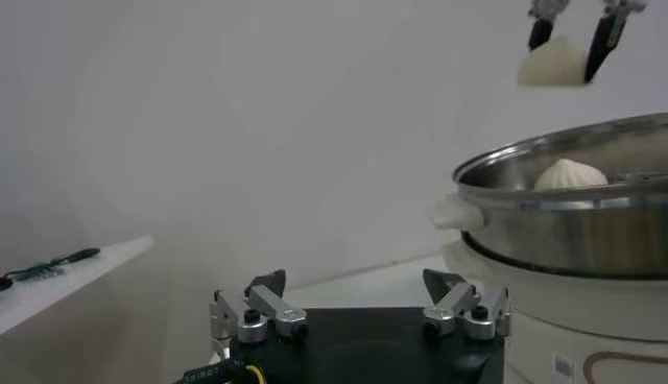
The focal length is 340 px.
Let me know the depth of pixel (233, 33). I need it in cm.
64.7
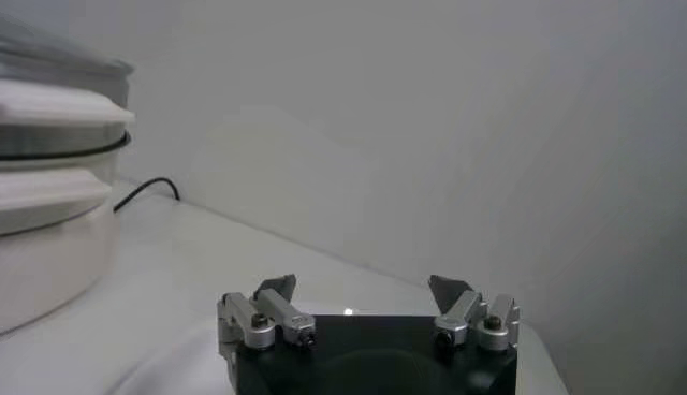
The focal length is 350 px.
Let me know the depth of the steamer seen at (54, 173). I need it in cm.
25.2
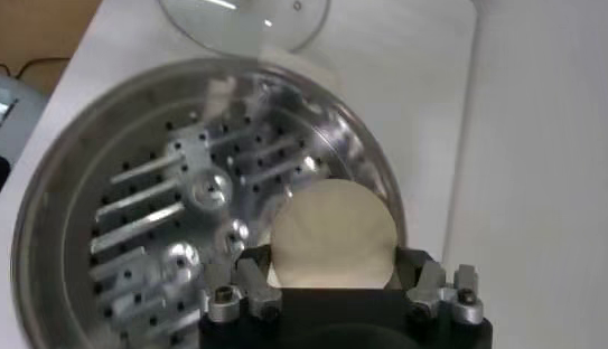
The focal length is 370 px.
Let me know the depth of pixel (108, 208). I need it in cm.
33.5
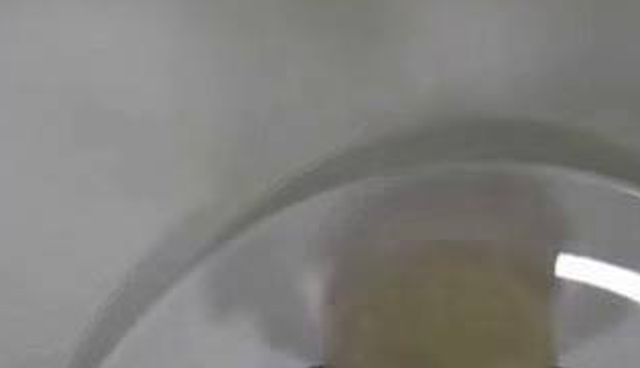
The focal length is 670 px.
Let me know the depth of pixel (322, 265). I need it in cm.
23.0
